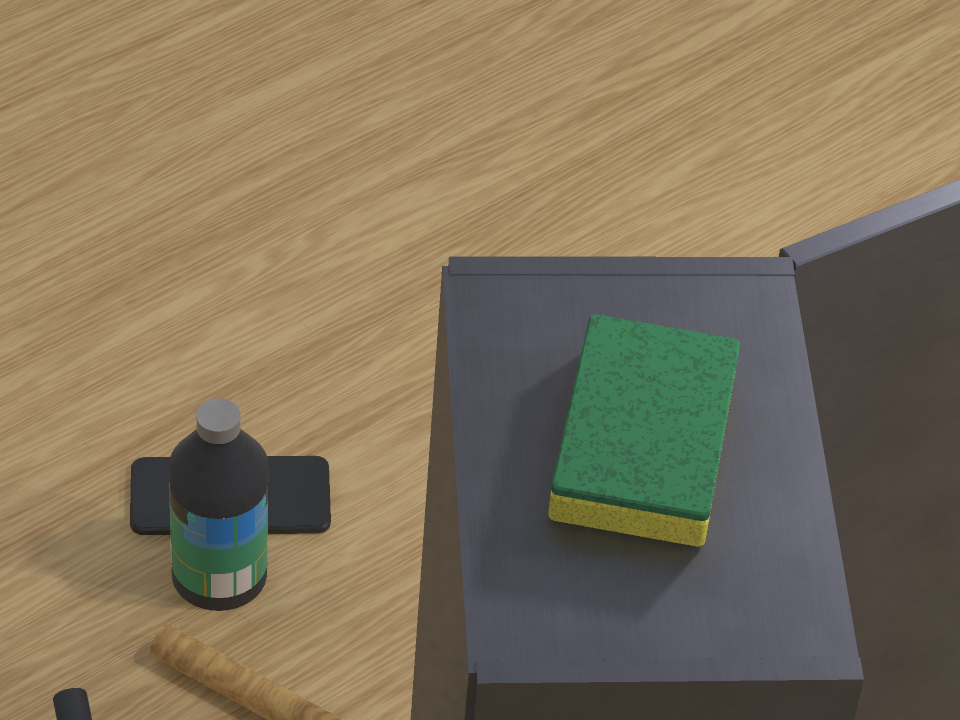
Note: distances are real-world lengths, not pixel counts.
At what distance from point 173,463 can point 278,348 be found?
0.265 meters

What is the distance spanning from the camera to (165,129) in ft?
8.369

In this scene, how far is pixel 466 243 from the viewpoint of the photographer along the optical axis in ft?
8.145

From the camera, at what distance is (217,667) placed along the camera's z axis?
7.076 ft

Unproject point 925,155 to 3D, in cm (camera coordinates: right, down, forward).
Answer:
(36.8, -16.9, 258.2)

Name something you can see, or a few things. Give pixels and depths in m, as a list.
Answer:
- bottle (218, 511): 2.140 m

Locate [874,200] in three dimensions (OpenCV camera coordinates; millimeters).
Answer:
(320, -130, 2543)

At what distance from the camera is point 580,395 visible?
4.710ft

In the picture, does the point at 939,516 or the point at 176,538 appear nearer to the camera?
the point at 939,516

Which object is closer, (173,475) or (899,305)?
(899,305)

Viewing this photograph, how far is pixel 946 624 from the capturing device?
6.190ft

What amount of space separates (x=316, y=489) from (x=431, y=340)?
181mm

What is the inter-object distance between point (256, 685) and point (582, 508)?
0.785m

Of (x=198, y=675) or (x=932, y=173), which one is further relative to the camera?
(x=932, y=173)

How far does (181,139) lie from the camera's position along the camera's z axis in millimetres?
2544

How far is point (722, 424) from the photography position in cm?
142.9

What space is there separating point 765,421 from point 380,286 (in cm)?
100.7

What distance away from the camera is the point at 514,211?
8.235 ft
